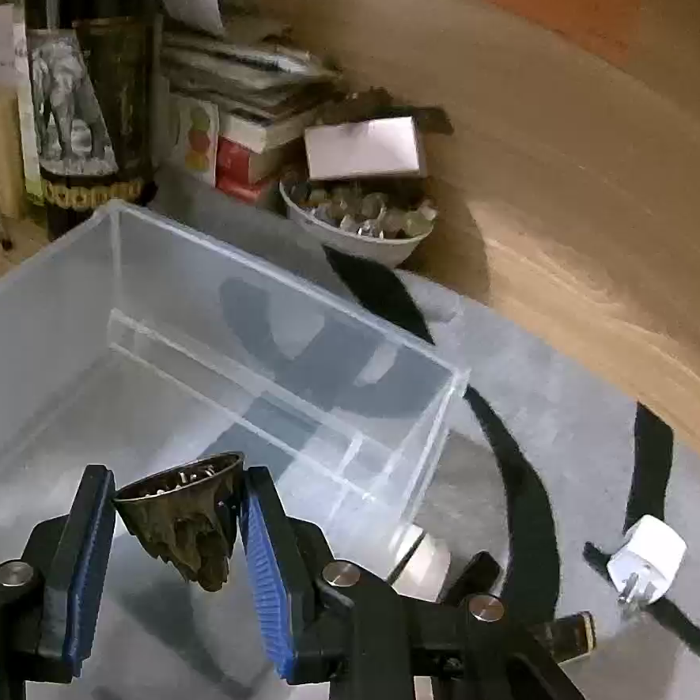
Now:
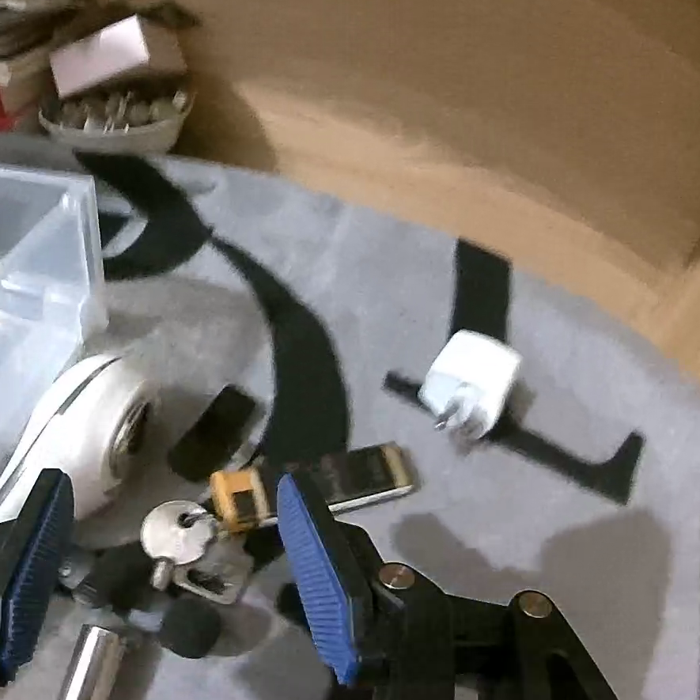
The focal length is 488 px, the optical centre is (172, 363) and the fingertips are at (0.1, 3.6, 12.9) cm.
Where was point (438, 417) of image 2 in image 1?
[621, 590]
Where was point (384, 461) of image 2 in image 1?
[584, 629]
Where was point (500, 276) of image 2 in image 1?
[666, 448]
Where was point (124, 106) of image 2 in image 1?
[383, 212]
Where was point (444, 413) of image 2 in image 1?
[626, 587]
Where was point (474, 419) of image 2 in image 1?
[645, 595]
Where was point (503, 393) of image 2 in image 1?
[673, 577]
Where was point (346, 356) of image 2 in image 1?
[560, 524]
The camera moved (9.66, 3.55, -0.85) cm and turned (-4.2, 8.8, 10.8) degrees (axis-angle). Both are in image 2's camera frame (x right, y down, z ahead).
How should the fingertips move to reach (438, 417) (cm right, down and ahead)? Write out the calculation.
Same point in image 1: (621, 590)
Lens distortion: too large to triangulate
Estimated depth ≈ 20.2 cm
Right of the camera ≈ 12.3 cm
Down from the camera ≈ 2.5 cm
From the fingertips = (right, down, depth) − fingertips = (12.3, 2.5, 20.2) − (0.1, 3.6, 12.9) = (12.2, -1.1, 7.3) cm
Would the fingertips close on that exact spot? no
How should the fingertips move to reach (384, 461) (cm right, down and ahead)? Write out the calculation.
Same point in image 1: (584, 629)
Lens distortion: too large to triangulate
Estimated depth ≈ 18.0 cm
Right of the camera ≈ 8.5 cm
Down from the camera ≈ 3.9 cm
From the fingertips = (right, down, depth) − fingertips = (8.5, 3.9, 18.0) − (0.1, 3.6, 12.9) = (8.4, 0.3, 5.1) cm
Would the fingertips close on that exact spot? no
